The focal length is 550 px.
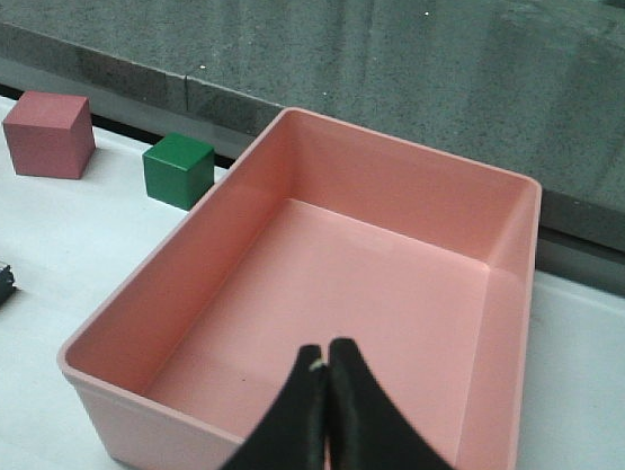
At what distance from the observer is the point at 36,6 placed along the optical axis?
613mm

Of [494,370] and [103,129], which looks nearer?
[494,370]

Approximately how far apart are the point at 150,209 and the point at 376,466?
498 mm

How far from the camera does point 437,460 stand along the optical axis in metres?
0.072

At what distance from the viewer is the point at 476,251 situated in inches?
20.76

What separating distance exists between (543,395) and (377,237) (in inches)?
7.86

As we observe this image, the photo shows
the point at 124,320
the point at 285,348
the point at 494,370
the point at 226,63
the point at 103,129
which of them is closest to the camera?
the point at 124,320

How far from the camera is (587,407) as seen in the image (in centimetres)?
42.8

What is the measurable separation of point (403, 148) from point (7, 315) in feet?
1.132

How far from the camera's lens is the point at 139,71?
55.2 cm

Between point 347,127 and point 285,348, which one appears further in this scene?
point 347,127

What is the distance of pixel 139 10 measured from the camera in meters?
0.639

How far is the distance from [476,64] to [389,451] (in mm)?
660

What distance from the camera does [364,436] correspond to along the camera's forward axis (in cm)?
7.8

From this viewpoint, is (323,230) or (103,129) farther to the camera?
(103,129)

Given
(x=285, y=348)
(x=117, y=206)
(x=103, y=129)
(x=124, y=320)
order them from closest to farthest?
(x=124, y=320), (x=285, y=348), (x=117, y=206), (x=103, y=129)

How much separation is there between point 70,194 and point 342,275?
10.74 inches

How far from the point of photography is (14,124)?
1.687 ft

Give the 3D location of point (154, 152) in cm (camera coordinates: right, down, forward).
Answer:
(-14.7, -7.7, 52.2)

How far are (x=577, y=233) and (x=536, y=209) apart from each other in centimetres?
7.5

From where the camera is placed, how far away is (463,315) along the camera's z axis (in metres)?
0.477

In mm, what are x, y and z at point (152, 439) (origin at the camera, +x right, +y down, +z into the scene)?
(-87, 111, 306)

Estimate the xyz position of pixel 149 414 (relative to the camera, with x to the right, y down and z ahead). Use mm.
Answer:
(-82, 90, 283)
